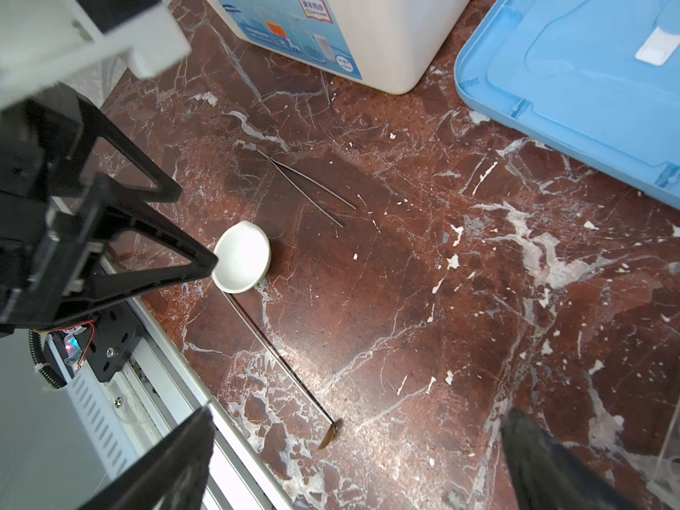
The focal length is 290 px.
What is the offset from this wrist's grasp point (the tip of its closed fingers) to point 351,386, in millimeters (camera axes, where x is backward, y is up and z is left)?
(-139, -49, -6)

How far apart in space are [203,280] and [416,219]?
23.3 cm

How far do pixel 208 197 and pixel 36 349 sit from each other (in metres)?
0.293

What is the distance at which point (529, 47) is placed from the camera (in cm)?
23.6

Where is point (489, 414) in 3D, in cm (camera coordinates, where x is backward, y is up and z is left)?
(-19.3, -10.3, -10.4)

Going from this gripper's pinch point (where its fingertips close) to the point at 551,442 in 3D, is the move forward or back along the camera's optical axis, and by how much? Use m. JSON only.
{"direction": "back", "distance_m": 0.022}

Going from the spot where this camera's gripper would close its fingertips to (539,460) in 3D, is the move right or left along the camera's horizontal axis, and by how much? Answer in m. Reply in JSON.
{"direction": "right", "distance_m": 0.048}

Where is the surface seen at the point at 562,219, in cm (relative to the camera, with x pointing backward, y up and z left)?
(-20.3, 2.4, -16.4)

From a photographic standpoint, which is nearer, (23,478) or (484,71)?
(484,71)

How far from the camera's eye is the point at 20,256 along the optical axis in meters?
0.132

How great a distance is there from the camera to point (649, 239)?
0.181 meters

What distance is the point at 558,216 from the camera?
20.5 centimetres

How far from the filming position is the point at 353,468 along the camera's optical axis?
0.218m

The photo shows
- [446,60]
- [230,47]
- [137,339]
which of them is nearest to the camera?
[446,60]

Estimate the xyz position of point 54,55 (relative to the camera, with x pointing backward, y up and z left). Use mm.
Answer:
(-126, 78, 118)

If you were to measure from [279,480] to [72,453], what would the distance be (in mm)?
262

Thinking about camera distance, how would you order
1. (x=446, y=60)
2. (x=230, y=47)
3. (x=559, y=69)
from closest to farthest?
(x=559, y=69) → (x=446, y=60) → (x=230, y=47)

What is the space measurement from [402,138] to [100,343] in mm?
393

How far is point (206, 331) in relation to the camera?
0.990 ft

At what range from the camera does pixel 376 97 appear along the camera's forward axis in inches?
11.50

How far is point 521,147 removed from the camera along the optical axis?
22.6cm

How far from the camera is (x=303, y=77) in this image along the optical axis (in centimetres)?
33.6

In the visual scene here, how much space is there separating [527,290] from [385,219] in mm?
122

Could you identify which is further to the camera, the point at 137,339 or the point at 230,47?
the point at 230,47

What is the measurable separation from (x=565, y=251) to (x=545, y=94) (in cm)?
12.0

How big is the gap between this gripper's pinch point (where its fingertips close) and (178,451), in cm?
4.9

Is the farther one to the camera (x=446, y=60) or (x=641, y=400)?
(x=446, y=60)
